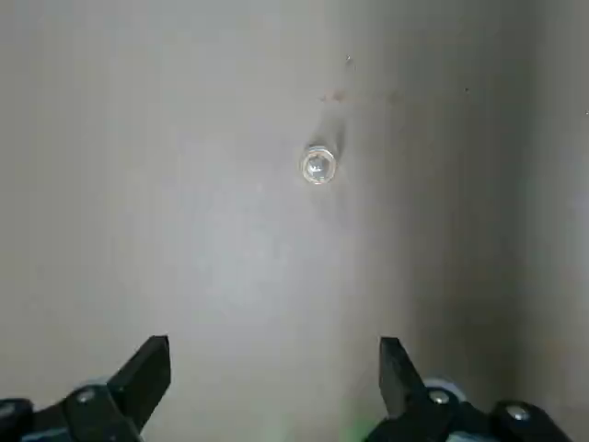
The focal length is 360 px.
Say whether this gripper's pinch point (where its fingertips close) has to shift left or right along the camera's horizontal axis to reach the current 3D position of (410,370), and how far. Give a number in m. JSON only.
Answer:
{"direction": "right", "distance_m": 0.044}

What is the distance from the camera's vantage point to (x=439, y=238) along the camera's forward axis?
579 mm

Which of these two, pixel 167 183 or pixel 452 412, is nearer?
pixel 452 412

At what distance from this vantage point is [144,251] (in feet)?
1.992

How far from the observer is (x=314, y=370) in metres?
0.636

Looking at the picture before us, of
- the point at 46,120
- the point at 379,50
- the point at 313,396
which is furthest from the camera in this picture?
the point at 313,396

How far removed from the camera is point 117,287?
0.623 m

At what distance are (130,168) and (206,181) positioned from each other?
127 millimetres

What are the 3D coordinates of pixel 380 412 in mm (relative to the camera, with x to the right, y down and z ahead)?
(154, 340, 649)

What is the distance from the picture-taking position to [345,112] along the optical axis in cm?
54.7

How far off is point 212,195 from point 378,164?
0.271 metres

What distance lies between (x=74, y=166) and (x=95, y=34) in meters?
0.207

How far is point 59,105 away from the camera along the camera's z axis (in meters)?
0.563

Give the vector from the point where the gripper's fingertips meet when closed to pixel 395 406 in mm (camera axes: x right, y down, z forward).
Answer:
(42, 11, -34)

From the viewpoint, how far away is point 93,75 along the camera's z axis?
1.810 ft

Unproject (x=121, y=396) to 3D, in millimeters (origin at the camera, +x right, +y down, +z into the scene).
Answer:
(-55, 53, 110)

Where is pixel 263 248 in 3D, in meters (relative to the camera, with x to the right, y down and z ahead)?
(-0.054, 0.037, 0.596)

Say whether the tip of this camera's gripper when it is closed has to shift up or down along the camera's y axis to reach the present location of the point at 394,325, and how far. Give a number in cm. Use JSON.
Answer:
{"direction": "down", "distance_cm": 12.0}

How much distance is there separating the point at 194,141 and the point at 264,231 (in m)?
0.182

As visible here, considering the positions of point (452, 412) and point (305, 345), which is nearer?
point (452, 412)

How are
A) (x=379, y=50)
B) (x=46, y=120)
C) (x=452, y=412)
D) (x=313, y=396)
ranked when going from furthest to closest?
(x=313, y=396)
(x=46, y=120)
(x=379, y=50)
(x=452, y=412)

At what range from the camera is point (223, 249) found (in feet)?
1.966

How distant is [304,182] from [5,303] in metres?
0.579

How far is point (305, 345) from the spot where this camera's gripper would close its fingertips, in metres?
0.498

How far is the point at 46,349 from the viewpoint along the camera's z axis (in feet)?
2.144

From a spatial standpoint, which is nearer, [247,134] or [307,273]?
[247,134]

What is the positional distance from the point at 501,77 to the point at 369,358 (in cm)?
49.7
